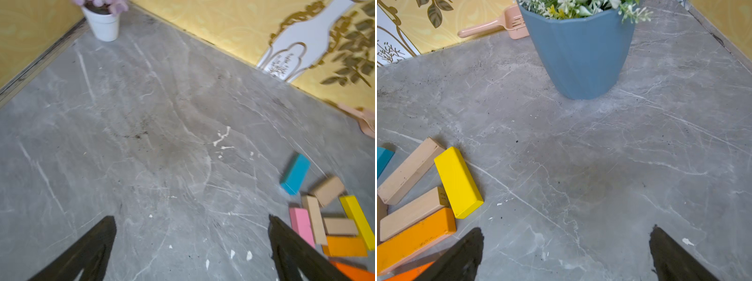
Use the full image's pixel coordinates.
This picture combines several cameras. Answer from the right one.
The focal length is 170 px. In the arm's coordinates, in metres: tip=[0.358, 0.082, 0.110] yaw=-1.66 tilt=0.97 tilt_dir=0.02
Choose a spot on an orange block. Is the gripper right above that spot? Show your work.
Orange block: at (413, 240)
Spot straight below the gripper: (578, 239)
Offset right in the picture ≈ -0.192 m
Offset up in the picture ≈ -0.004 m
Picture right, in the arm's axes = (cos(yaw), sin(yaw)) = (cos(-1.66), sin(-1.66)) = (-0.089, -0.996)
Picture up, in the arm's axes = (-sin(yaw), cos(yaw)) = (0.996, -0.089)
Move = offset right × picture right + offset up × picture up = -0.192 × (-0.089, -0.996) + (-0.004) × (0.996, -0.089) = (0.013, 0.192) m
Target = tip + move = (0.358, 0.082) + (0.013, 0.192) = (0.371, 0.274) m
Distance to move = √(0.013² + 0.192²) = 0.192 m
Lined up (within 0.02 m)? 0.192 ≥ 0.02, so no
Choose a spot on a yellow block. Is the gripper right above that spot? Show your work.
Yellow block: at (457, 181)
Spot straight below the gripper: (578, 239)
Offset right in the picture ≈ -0.154 m
Offset up in the picture ≈ 0.059 m
Picture right, in the arm's axes = (cos(yaw), sin(yaw)) = (cos(-1.66), sin(-1.66)) = (-0.089, -0.996)
Picture up, in the arm's axes = (-sin(yaw), cos(yaw)) = (0.996, -0.089)
Move = offset right × picture right + offset up × picture up = -0.154 × (-0.089, -0.996) + 0.059 × (0.996, -0.089) = (0.072, 0.148) m
Target = tip + move = (0.358, 0.082) + (0.072, 0.148) = (0.430, 0.230) m
Distance to move = √(0.072² + 0.148²) = 0.165 m
Lined up (within 0.02 m)? 0.165 ≥ 0.02, so no
